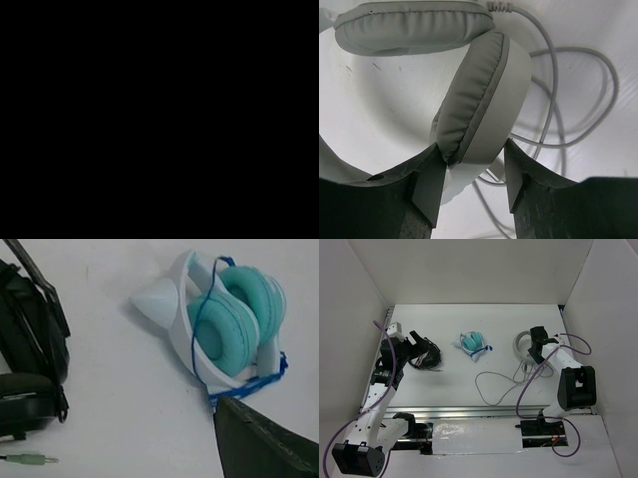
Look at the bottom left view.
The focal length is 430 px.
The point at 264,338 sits 18 inches from the camera.
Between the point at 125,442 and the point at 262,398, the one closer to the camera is the point at 125,442.
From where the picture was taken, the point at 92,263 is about 17 inches away.
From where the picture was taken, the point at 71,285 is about 16 inches away.
